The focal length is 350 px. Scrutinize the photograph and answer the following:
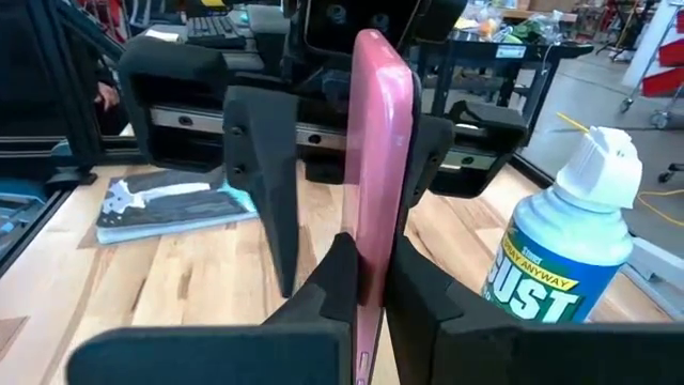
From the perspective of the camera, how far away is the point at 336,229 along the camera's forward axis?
0.448 m

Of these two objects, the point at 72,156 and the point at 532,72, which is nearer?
the point at 72,156

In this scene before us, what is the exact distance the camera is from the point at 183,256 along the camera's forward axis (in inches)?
15.25

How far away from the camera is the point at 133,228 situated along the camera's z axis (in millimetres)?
403

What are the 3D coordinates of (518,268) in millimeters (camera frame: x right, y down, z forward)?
(112, 48, 213)

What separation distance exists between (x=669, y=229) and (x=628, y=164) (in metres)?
2.592

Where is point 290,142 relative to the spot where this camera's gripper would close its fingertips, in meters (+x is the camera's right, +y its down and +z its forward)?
(-0.029, -0.038, 0.028)

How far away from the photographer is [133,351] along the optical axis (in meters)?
0.034

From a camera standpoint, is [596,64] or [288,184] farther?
[596,64]

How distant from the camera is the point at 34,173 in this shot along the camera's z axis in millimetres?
518

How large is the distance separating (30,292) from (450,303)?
0.419m

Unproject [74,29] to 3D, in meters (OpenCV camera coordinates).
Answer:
(-0.341, -0.211, 0.446)

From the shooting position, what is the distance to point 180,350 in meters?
0.034

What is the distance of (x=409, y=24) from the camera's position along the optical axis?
0.498 feet

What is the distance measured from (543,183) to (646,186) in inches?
98.41

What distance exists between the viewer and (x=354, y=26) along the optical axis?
154 millimetres

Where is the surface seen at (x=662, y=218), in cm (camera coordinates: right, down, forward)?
(198.4, 16.5, 209.8)

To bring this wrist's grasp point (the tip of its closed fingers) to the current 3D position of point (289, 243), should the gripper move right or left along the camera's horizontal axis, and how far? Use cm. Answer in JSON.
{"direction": "left", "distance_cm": 2.7}

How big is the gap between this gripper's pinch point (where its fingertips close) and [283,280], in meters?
0.032

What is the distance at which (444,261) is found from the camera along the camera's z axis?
40.9 centimetres

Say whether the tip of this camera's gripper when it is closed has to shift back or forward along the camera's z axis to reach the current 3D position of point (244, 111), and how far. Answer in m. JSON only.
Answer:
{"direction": "forward", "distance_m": 0.029}

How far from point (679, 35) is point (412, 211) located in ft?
14.115

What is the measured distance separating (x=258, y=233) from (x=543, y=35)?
228.9 cm

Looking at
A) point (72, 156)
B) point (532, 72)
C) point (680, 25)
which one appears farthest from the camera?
point (680, 25)

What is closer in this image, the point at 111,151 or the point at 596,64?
the point at 111,151

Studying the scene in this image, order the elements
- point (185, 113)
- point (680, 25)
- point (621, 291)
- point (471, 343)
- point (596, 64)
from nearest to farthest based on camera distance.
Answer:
point (471, 343)
point (185, 113)
point (621, 291)
point (680, 25)
point (596, 64)

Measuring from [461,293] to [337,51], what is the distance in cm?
13.1
